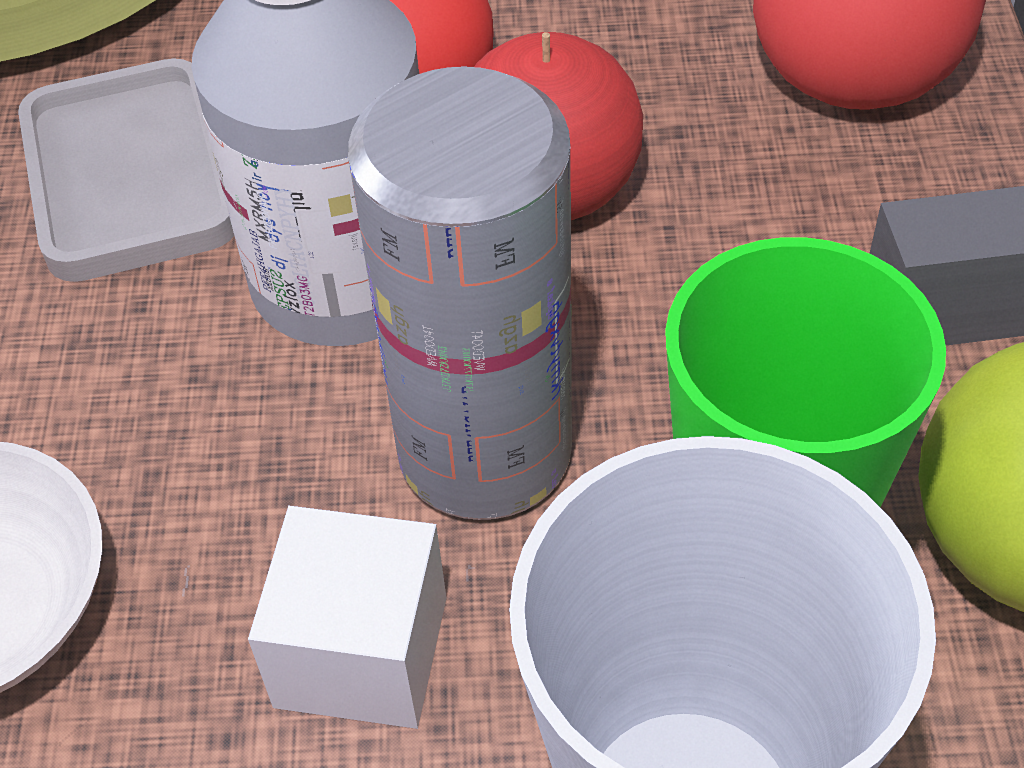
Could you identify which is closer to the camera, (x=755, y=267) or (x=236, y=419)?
(x=755, y=267)

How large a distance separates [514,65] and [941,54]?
0.479ft

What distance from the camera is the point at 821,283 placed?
0.381 metres

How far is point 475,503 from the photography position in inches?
17.26

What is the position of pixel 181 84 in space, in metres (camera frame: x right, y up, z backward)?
(-0.124, 0.112, -0.568)

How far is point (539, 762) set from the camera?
40.4cm

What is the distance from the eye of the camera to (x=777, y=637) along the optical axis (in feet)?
1.208

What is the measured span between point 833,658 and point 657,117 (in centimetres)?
25.8

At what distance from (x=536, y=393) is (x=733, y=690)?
0.093 meters

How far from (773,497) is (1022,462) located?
3.26 inches

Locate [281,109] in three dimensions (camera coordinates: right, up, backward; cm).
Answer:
(-6.3, 7.5, -41.6)

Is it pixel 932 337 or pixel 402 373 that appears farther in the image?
pixel 402 373

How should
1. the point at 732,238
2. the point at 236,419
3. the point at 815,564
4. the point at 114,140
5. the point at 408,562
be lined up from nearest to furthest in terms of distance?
the point at 815,564 < the point at 408,562 < the point at 236,419 < the point at 732,238 < the point at 114,140

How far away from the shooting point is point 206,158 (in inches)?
21.39

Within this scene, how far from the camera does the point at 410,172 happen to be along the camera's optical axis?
0.350 metres

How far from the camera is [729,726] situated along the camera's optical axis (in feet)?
1.324

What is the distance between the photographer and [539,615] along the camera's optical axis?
32.4 centimetres
